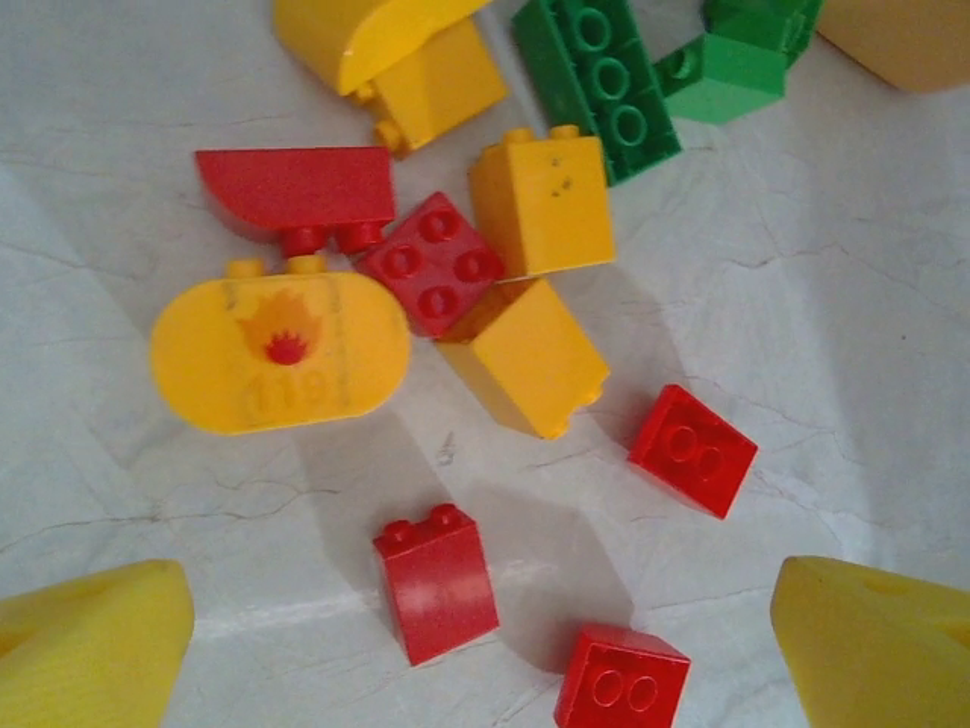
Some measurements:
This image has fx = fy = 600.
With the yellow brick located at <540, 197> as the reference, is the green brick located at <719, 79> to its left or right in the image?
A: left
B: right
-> B
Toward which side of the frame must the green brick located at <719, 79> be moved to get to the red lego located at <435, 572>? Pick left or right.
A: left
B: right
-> A
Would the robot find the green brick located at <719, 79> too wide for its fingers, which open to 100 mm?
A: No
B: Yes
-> A
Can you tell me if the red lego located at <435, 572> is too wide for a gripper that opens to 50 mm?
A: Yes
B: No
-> B
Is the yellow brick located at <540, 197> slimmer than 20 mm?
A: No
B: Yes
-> A
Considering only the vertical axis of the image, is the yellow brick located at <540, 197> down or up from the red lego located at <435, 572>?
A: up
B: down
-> A
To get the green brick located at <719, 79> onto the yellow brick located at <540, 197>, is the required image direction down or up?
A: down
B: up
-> A
